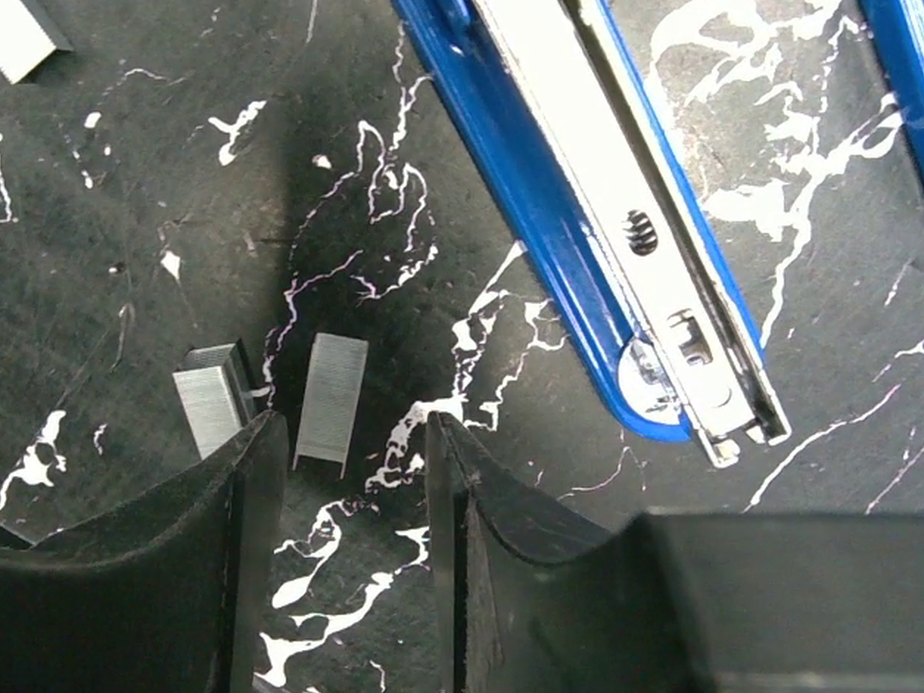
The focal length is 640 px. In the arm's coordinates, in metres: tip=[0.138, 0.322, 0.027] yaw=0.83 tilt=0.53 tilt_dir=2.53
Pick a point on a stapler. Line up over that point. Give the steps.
Stapler: at (520, 49)
Spot straight below the gripper: (357, 403)
Error right in the image ≈ 0.032 m
Error up in the image ≈ 0.078 m
Image right, in the arm's axes = (cos(yaw), sin(yaw)) = (cos(0.83), sin(0.83)) = (0.675, 0.738)
Image up, in the arm's axes = (-sin(yaw), cos(yaw)) = (-0.738, 0.675)
Move = error right × image right + error up × image up = 0.032 × (0.675, 0.738) + 0.078 × (-0.738, 0.675) = (-0.036, 0.076) m
Goal = tip + move = (0.138, 0.322) + (-0.036, 0.076) = (0.102, 0.398) m
Distance to move = √((-0.036)² + 0.076²) = 0.084 m
Lined up already (within 0.02 m)? 0.084 ≥ 0.02, so no
